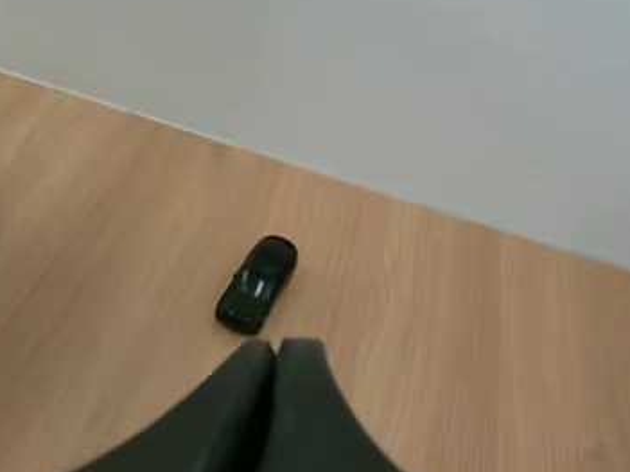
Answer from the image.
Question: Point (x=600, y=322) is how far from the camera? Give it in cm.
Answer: 46.4 centimeters.

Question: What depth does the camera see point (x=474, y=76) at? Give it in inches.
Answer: 17.1 inches.

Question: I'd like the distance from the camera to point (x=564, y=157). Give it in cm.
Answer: 45.9 centimeters.

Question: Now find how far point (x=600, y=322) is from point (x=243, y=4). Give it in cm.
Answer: 31.6 centimeters.

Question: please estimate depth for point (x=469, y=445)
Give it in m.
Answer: 0.373 meters.

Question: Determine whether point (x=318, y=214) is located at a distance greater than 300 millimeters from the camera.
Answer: Yes.

